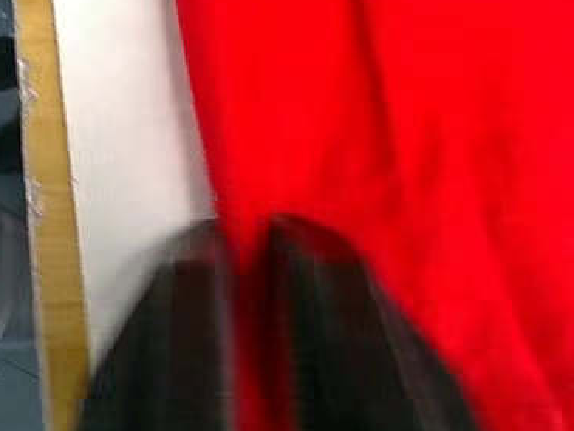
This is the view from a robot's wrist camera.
Point (104, 325) lies at roughly 9.5 centimeters from the camera.
The camera sees point (65, 308) at a depth of 9.1 centimeters.
The z-distance from the camera to the red cloth located at (416, 39) is 11.1 centimeters.
